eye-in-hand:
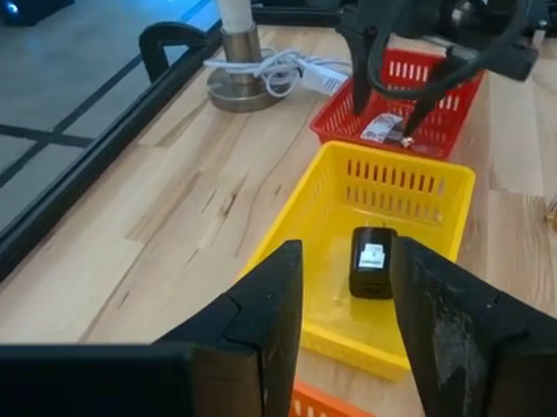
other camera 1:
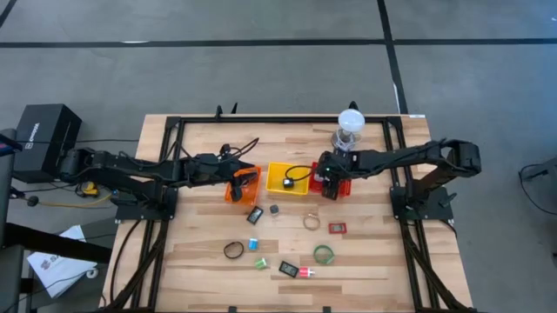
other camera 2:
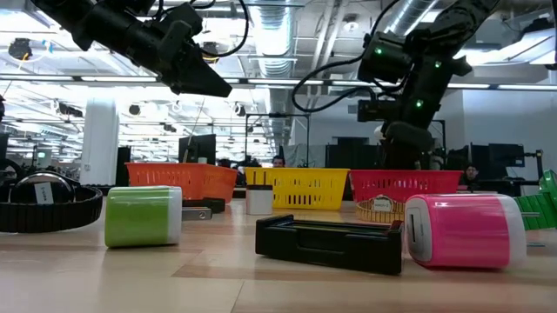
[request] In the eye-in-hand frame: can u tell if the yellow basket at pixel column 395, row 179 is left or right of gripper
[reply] right
